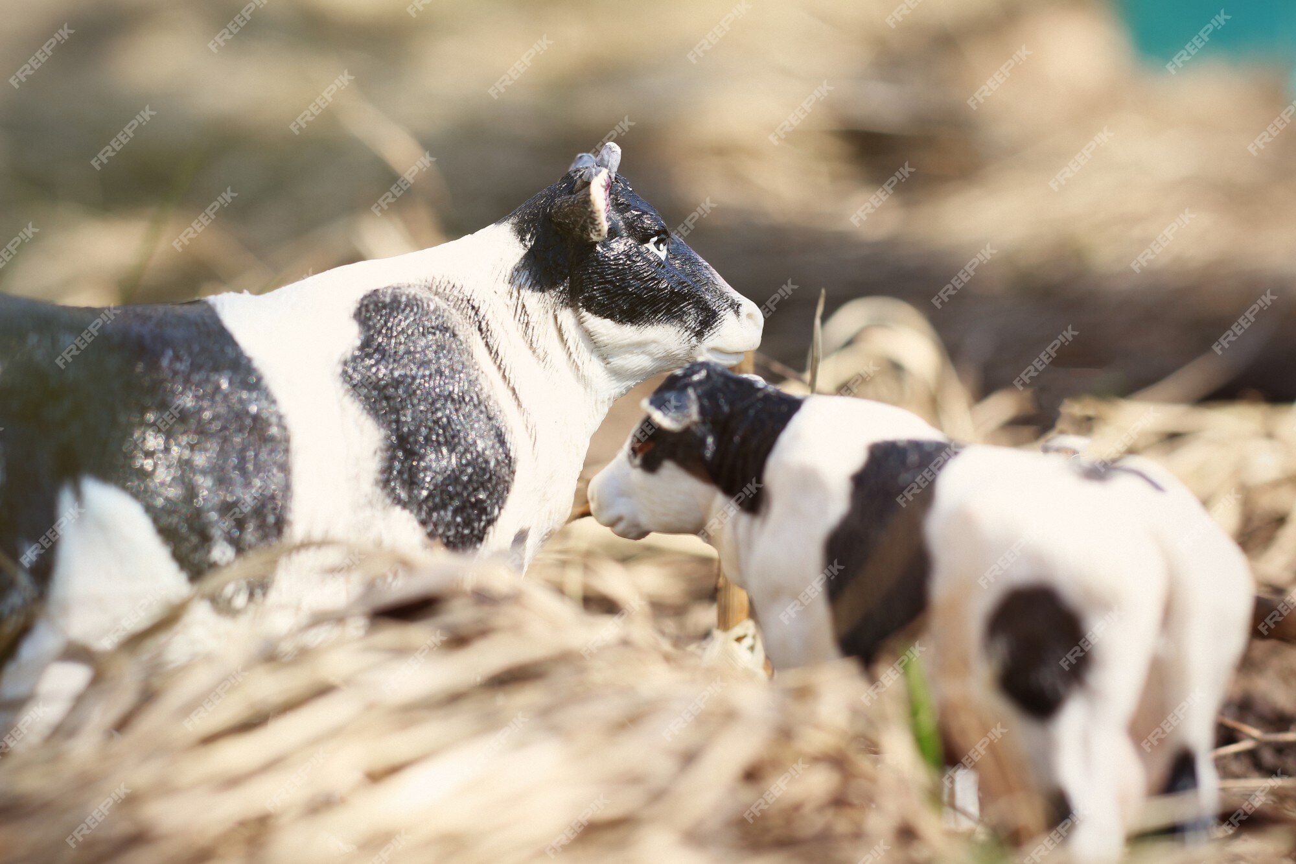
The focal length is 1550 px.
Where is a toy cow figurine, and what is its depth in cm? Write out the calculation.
Pixel: (968, 576)
Endpoints: (641, 426), (1217, 700)
Size in the image = sqrt((1217 - 641)^2 + (700 - 426)^2) = 638 px
True size ≈ 6.2 cm
Depth = focal length * true size / size in the image = 1550 * 6.2 / 638 = 15.1 cm
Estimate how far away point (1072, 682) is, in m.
0.144
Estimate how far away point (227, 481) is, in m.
0.166
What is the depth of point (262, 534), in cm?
16.7
